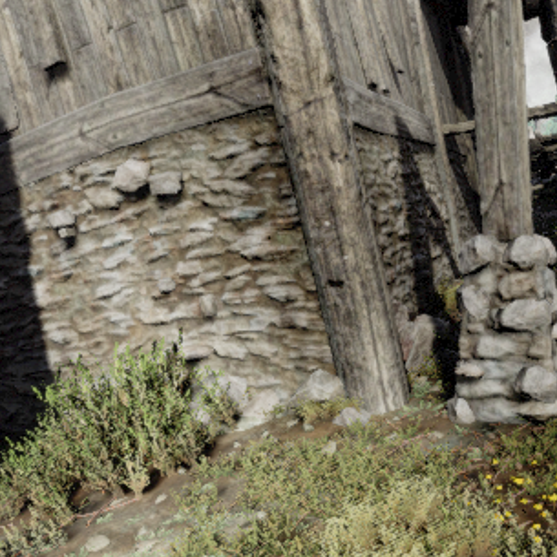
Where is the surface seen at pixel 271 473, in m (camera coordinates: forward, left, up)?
(3.53, 0.04, -1.22)

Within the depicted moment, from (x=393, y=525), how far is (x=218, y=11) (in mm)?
4025

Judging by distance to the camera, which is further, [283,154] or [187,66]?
[187,66]

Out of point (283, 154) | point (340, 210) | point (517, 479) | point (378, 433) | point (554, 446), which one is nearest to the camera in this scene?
point (517, 479)

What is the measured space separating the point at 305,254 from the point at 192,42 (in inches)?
73.5

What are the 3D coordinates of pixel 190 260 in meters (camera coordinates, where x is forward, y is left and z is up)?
(5.23, 0.71, 0.12)

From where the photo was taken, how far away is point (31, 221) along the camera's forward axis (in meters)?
6.00

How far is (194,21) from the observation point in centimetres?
501

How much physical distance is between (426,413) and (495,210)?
1546 millimetres

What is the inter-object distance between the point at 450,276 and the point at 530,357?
4761 mm

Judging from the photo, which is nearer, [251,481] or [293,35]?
[251,481]

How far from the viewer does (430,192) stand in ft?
26.2

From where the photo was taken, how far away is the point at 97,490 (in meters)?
3.95

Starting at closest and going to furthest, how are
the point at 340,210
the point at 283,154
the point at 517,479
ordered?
the point at 517,479, the point at 340,210, the point at 283,154

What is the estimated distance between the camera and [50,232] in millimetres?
5923

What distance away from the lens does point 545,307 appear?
3.64 metres

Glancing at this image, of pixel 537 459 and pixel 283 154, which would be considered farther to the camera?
pixel 283 154

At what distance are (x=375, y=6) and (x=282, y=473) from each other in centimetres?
583

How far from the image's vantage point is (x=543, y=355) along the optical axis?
3.63 metres

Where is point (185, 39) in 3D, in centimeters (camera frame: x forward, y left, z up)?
(506, 67, 181)

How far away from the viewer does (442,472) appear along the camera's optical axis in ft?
10.3

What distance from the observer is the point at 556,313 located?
154 inches

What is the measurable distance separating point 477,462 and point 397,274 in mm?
2942
